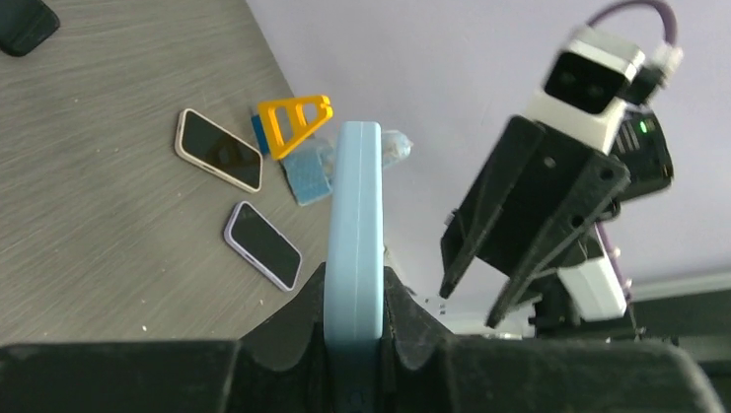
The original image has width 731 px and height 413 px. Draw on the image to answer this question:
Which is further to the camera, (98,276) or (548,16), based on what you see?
(548,16)

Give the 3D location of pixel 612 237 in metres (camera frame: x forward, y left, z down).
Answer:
(0.838, -0.485, 0.060)

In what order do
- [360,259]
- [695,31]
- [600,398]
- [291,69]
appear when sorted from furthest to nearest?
[291,69] > [695,31] > [360,259] > [600,398]

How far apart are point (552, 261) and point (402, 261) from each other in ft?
2.472

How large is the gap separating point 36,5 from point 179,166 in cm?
22.1

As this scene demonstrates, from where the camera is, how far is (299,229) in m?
0.752

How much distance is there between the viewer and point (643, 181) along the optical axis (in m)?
0.325

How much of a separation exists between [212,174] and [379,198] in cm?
55.2

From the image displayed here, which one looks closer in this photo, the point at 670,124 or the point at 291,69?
the point at 670,124

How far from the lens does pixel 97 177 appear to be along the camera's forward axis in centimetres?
46.2

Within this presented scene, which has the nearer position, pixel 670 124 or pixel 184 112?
pixel 184 112

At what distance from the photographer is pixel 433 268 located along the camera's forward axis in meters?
1.003

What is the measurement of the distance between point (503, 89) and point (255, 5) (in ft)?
1.634

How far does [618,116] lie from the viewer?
0.896 feet

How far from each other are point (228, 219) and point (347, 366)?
1.841 ft

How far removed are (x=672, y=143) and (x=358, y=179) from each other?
2.689 ft

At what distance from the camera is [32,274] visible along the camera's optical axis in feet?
1.258

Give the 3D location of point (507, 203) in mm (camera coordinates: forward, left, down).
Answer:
(288, -96, -2)

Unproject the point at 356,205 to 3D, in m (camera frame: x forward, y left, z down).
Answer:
(0.102, 0.002, 0.000)

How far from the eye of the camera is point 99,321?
0.424 metres

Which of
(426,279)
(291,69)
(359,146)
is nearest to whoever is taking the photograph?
(359,146)

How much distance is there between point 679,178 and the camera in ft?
2.466

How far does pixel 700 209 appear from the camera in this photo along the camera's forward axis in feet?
2.510
